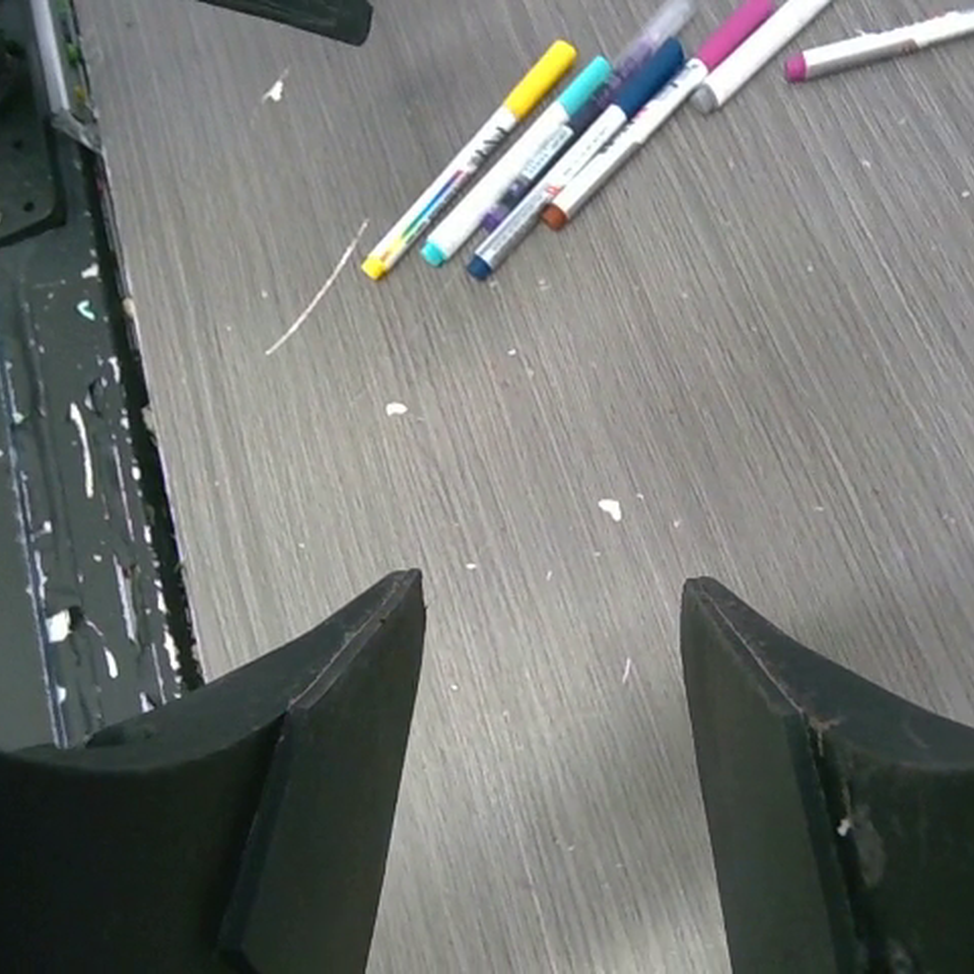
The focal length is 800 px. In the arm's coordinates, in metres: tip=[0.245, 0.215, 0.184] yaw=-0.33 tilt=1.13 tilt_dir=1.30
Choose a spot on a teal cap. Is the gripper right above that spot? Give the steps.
Teal cap: pixel (579, 92)
Where the gripper would land: (615, 649)
Gap right in the image ≈ -0.010 m
Gap up in the image ≈ 0.248 m
Image right, in the arm's axes = (cos(yaw), sin(yaw)) = (cos(-0.33), sin(-0.33)) = (0.946, -0.324)
Image up, in the arm's axes = (-sin(yaw), cos(yaw)) = (0.324, 0.946)
Move = gap right * image right + gap up * image up = -0.010 * (0.946, -0.324) + 0.248 * (0.324, 0.946) = (0.071, 0.238) m
Goal = tip + move = (0.245, 0.215) + (0.071, 0.238) = (0.316, 0.453) m
Length of the move = sqrt(0.071^2 + 0.238^2) = 0.248 m
Lined up (within 0.02 m)? 0.248 >= 0.02, so no
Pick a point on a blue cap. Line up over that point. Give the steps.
Blue cap: pixel (664, 61)
Where the gripper would land: (615, 649)
Gap right in the image ≈ 0.029 m
Gap up in the image ≈ 0.257 m
Image right, in the arm's axes = (cos(yaw), sin(yaw)) = (cos(-0.33), sin(-0.33)) = (0.946, -0.324)
Image up, in the arm's axes = (-sin(yaw), cos(yaw)) = (0.324, 0.946)
Move = gap right * image right + gap up * image up = 0.029 * (0.946, -0.324) + 0.257 * (0.324, 0.946) = (0.111, 0.234) m
Goal = tip + move = (0.245, 0.215) + (0.111, 0.234) = (0.356, 0.449) m
Length of the move = sqrt(0.111^2 + 0.234^2) = 0.259 m
Lined up to begin with (within 0.02 m)? 0.259 >= 0.02, so no
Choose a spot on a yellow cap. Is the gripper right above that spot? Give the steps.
Yellow cap: pixel (561, 55)
Where the gripper would land: (615, 649)
Gap right in the image ≈ -0.018 m
Gap up in the image ≈ 0.270 m
Image right, in the arm's axes = (cos(yaw), sin(yaw)) = (cos(-0.33), sin(-0.33)) = (0.946, -0.324)
Image up, in the arm's axes = (-sin(yaw), cos(yaw)) = (0.324, 0.946)
Move = gap right * image right + gap up * image up = -0.018 * (0.946, -0.324) + 0.270 * (0.324, 0.946) = (0.070, 0.261) m
Goal = tip + move = (0.245, 0.215) + (0.070, 0.261) = (0.315, 0.476) m
Length of the move = sqrt(0.070^2 + 0.261^2) = 0.270 m
Lined up (within 0.02 m)? 0.270 >= 0.02, so no
